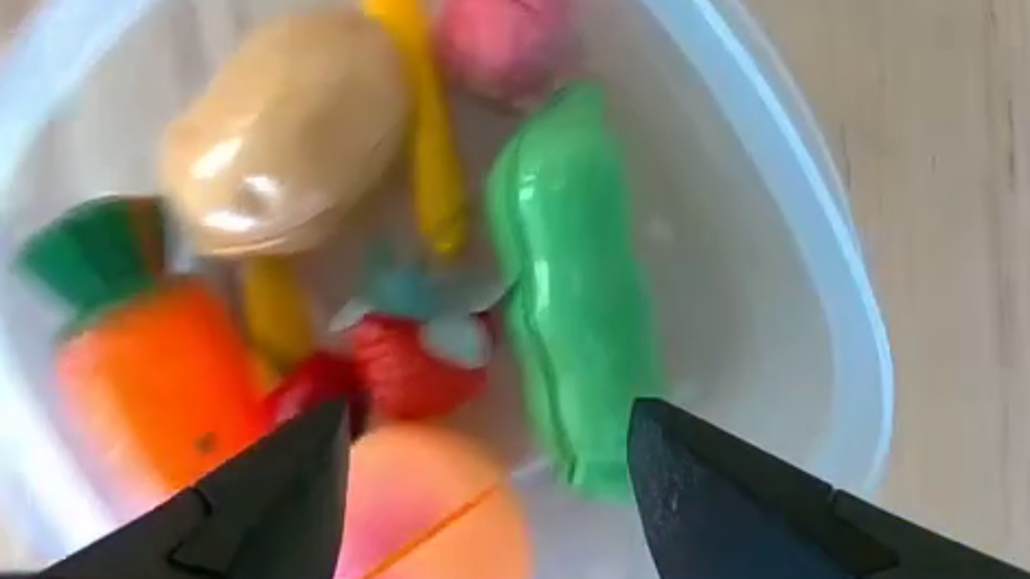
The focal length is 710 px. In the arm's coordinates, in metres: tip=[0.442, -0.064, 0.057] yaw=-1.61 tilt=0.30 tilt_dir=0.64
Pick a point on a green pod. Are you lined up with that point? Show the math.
Green pod: at (557, 196)
Spot straight below the gripper: (524, 379)
Gap right in the picture ≈ 0.007 m
Gap up in the picture ≈ 0.037 m
Picture right, in the arm's axes = (cos(yaw), sin(yaw)) = (cos(-1.61), sin(-1.61)) = (-0.039, -0.999)
Picture up, in the arm's axes = (-sin(yaw), cos(yaw)) = (0.999, -0.039)
Move = gap right × picture right + gap up × picture up = 0.007 × (-0.039, -0.999) + 0.037 × (0.999, -0.039) = (0.037, -0.008) m
Target = tip + move = (0.442, -0.064) + (0.037, -0.008) = (0.479, -0.072) m
Length of the move = √(0.037² + (-0.008)²) = 0.038 m
Lined up (within 0.02 m)? 0.038 ≥ 0.02, so no
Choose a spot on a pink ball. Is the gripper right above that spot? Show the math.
Pink ball: at (505, 38)
Spot straight below the gripper: (524, 379)
Gap right in the picture ≈ -0.005 m
Gap up in the picture ≈ 0.070 m
Picture right, in the arm's axes = (cos(yaw), sin(yaw)) = (cos(-1.61), sin(-1.61)) = (-0.039, -0.999)
Picture up, in the arm's axes = (-sin(yaw), cos(yaw)) = (0.999, -0.039)
Move = gap right × picture right + gap up × picture up = -0.005 × (-0.039, -0.999) + 0.070 × (0.999, -0.039) = (0.070, 0.002) m
Target = tip + move = (0.442, -0.064) + (0.070, 0.002) = (0.512, -0.062) m
Length of the move = √(0.070² + 0.002²) = 0.070 m
Lined up (within 0.02 m)? 0.070 ≥ 0.02, so no
